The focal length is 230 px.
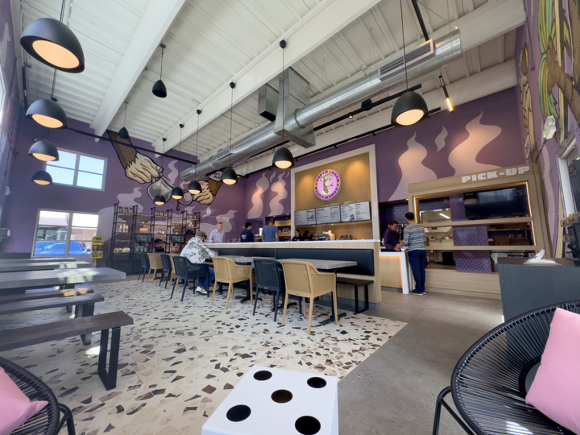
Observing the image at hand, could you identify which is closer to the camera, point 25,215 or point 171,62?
point 171,62

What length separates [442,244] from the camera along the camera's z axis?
542 cm

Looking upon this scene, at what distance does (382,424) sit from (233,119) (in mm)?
8186

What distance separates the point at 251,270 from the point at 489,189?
5.29 meters

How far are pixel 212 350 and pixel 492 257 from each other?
5634 mm

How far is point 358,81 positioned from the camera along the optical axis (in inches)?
179

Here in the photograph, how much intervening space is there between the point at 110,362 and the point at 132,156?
9363 millimetres

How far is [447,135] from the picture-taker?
601 centimetres

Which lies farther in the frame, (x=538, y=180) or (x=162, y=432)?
(x=538, y=180)

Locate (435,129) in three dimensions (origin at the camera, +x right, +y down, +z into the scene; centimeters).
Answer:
(389, -237, 621)

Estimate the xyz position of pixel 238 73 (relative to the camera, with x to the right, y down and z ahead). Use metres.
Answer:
(-1.23, -3.49, 5.61)

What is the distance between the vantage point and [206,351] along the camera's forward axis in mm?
2322

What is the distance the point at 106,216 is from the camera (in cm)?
827

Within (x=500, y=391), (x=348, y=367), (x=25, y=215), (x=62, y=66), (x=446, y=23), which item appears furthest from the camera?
(x=25, y=215)

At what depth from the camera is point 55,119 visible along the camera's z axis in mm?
3326

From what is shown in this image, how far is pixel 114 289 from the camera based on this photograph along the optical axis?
18.4 ft

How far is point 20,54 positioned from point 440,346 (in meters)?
9.32

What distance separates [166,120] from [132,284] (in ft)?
17.7

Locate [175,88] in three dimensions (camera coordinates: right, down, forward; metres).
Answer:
(-3.09, -3.48, 6.27)

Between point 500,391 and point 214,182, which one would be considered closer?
point 500,391

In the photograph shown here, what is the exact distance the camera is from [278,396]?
0.93 metres

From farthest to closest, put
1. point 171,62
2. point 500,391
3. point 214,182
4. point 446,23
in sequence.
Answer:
point 214,182, point 171,62, point 446,23, point 500,391

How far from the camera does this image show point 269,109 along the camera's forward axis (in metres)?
6.02
